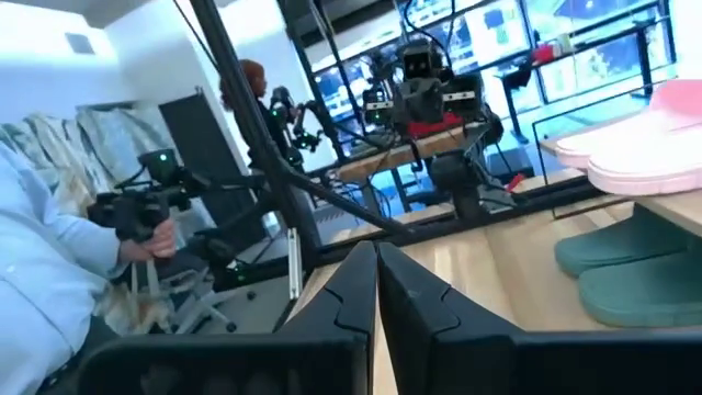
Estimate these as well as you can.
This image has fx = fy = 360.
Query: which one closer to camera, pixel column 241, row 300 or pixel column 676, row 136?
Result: pixel column 676, row 136
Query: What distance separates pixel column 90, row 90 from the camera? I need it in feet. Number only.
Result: 10.3
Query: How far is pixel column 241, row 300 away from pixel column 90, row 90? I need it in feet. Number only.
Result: 7.5
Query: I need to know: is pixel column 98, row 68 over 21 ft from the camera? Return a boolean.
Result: False
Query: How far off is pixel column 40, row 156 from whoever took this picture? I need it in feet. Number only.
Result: 7.4
